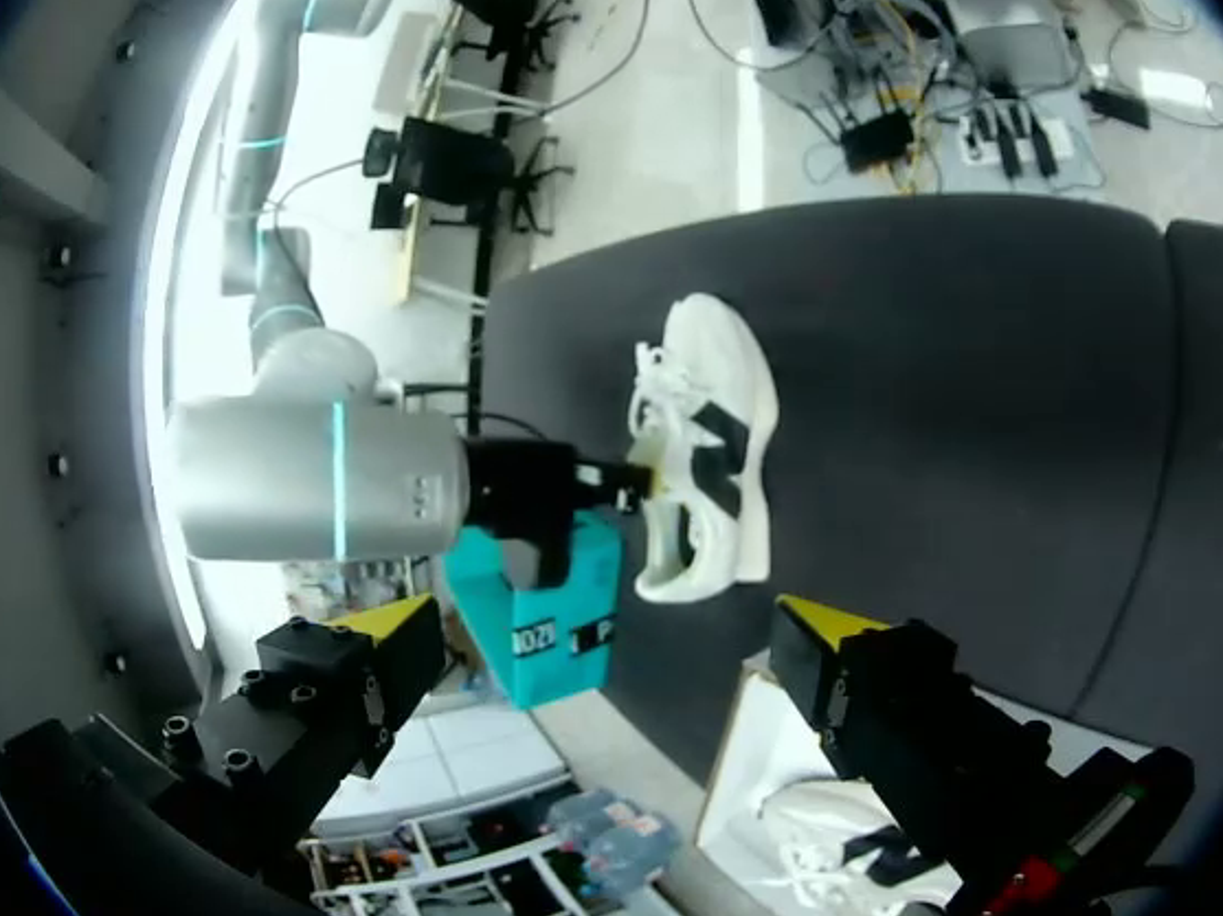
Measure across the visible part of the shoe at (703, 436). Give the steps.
True size ≈ 28.2 cm
Opposite edges: (703, 295), (703, 598)
Apparent size = 598 − 295 = 303 px
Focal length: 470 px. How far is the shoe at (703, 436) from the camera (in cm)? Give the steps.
Distance from the camera = focal length × true size / apparent size = 470 × 28.2 / 303 = 43.7 cm
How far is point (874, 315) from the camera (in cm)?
31.8
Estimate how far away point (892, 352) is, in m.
0.31
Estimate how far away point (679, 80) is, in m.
1.49
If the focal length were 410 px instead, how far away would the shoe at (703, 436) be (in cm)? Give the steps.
Distance from the camera = focal length × true size / apparent size = 410 × 28.2 / 303 = 38.2 cm
